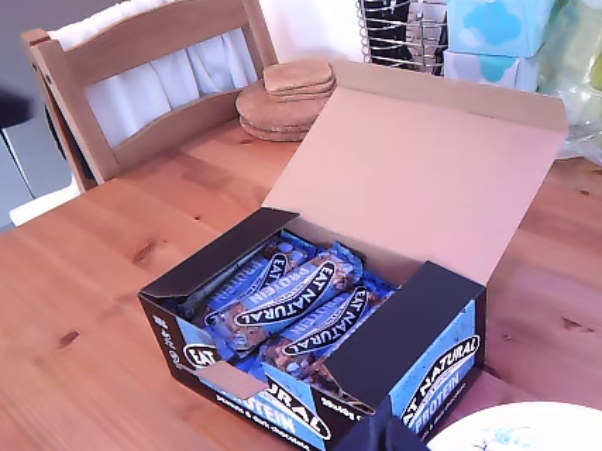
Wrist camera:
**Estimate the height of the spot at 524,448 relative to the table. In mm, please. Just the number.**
17

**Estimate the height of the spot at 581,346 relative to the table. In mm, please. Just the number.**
0

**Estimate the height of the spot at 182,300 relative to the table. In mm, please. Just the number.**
90

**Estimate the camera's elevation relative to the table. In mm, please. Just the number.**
384

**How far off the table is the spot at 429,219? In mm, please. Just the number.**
106

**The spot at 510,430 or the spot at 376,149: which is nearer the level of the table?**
spot at 510,430

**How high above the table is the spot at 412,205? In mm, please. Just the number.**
110

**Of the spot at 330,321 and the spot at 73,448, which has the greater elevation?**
spot at 330,321

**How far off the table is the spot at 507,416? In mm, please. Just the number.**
33

